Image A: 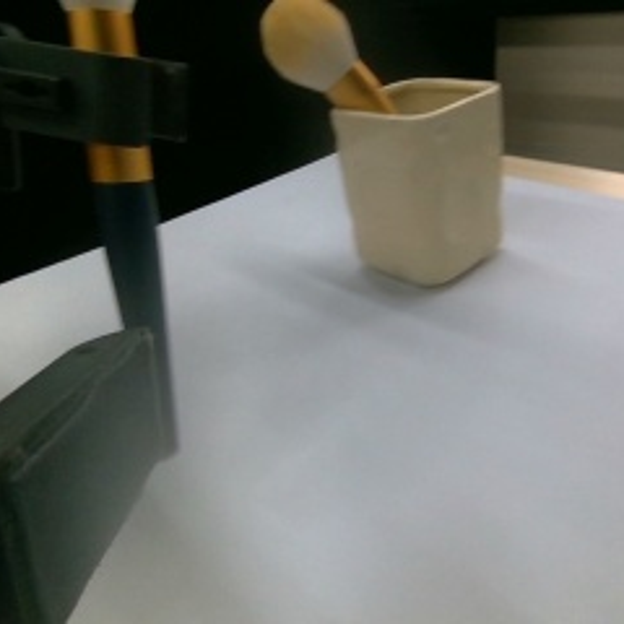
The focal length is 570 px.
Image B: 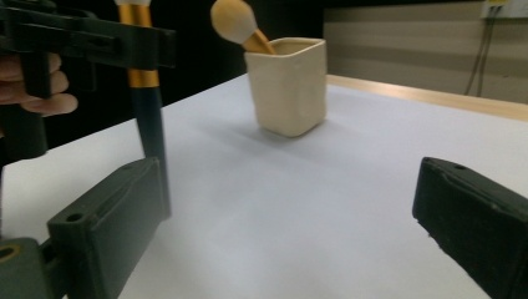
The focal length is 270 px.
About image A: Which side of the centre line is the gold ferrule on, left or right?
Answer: Left.
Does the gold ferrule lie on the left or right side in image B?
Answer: Left.
